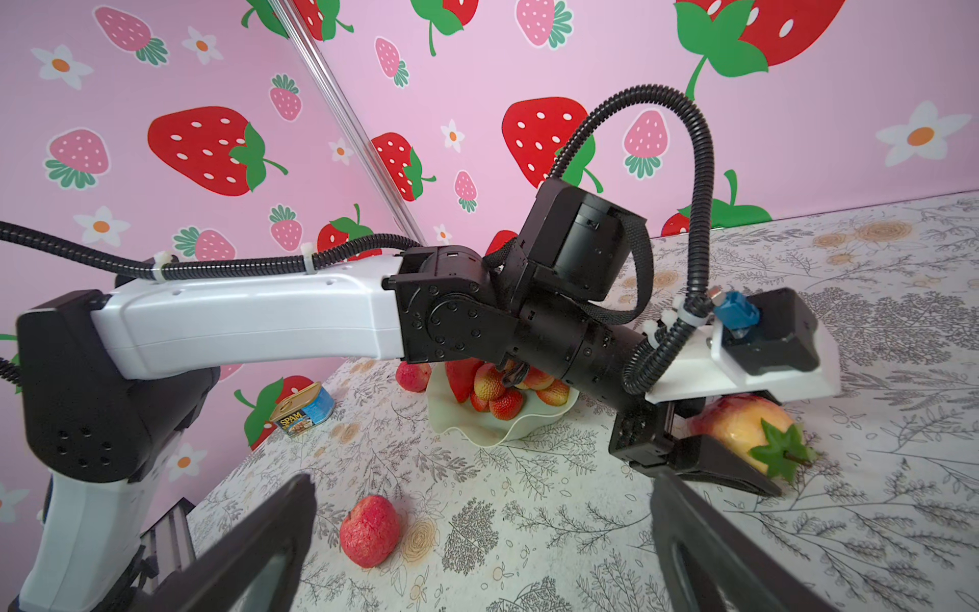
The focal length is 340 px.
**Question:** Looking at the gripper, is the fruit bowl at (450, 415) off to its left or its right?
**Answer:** Left

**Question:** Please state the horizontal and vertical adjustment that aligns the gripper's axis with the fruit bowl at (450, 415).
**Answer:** Left: 1.4 in and down: 8.1 in

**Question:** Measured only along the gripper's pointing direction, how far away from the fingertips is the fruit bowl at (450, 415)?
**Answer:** 9.3 in

